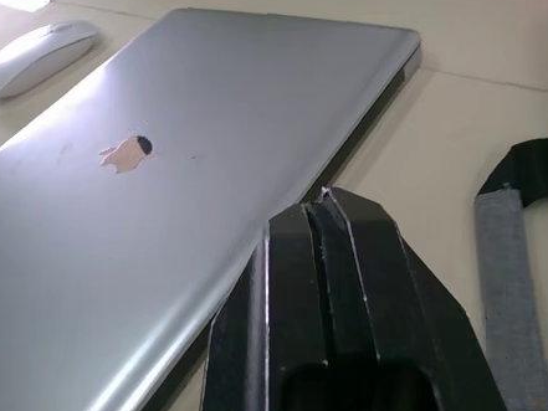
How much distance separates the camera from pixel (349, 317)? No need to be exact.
About 0.06 m from the camera.

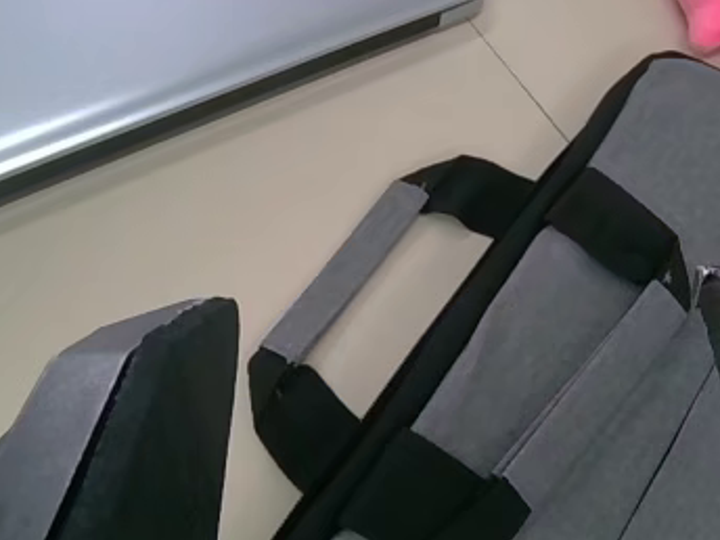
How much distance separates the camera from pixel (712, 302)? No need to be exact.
About 0.10 m from the camera.

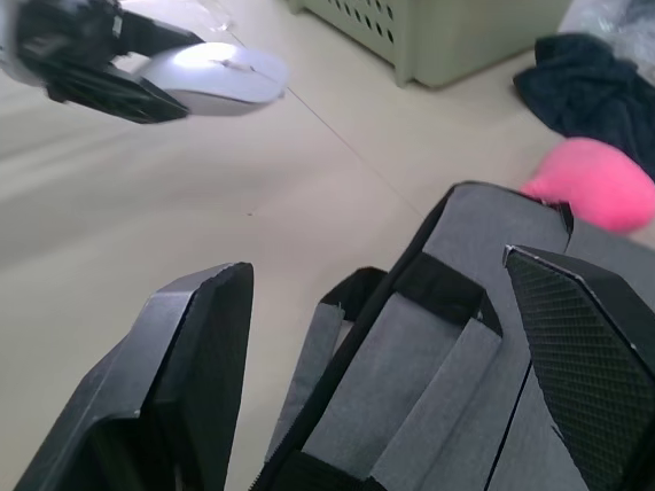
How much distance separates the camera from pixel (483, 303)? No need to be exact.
About 0.25 m from the camera.

